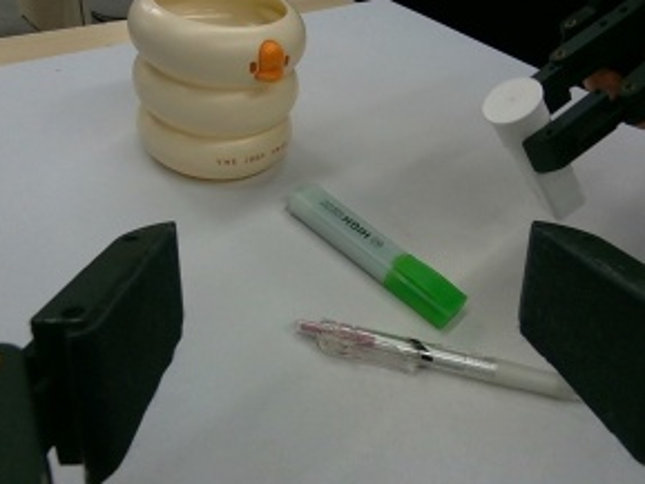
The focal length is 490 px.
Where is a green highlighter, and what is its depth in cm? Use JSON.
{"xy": [405, 275], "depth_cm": 26.0}
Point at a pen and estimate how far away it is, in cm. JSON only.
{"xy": [407, 355], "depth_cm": 23.2}
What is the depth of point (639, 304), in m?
0.072
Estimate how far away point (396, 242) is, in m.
0.301
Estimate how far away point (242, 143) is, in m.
0.293
